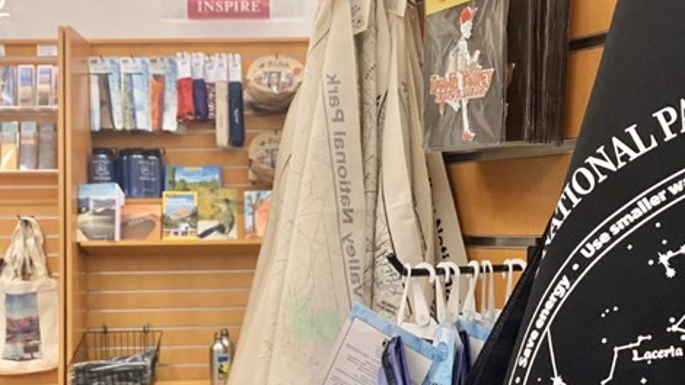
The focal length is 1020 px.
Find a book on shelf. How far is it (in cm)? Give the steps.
Pixel: (99, 212)
Endpoints: (95, 238), (104, 183)
Size in pixels = √((104 - 95)² + (238 - 183)²) = 56 px
Real size ≈ 22.3 cm
Distance = focal length · real size / size in pixels = 1020 · 22.3 / 56 = 406.2 cm
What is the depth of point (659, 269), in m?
1.608
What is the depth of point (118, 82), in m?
4.156
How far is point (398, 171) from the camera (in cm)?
205.6
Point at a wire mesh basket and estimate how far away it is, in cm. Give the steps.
Pixel: (115, 360)
Endpoints: (69, 374), (159, 349)
Size in pixels = √((159 - 69)² + (374 - 349)²) = 93 px
Real size ≈ 36.8 cm
Distance = focal length · real size / size in pixels = 1020 · 36.8 / 93 = 403.6 cm
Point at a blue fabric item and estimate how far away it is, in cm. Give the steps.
Pixel: (236, 114)
Endpoints: (235, 82), (238, 146)
Size in pixels = √((238 - 235)² + (146 - 82)²) = 64 px
Real size ≈ 26.1 cm
Distance = focal length · real size / size in pixels = 1020 · 26.1 / 64 = 416.0 cm
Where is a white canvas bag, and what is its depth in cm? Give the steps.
Pixel: (24, 308)
Endpoints: (18, 374), (28, 218)
Size in pixels = √((28 - 18)² + (374 - 218)²) = 156 px
Real size ≈ 62.6 cm
Distance = focal length · real size / size in pixels = 1020 · 62.6 / 156 = 409.3 cm
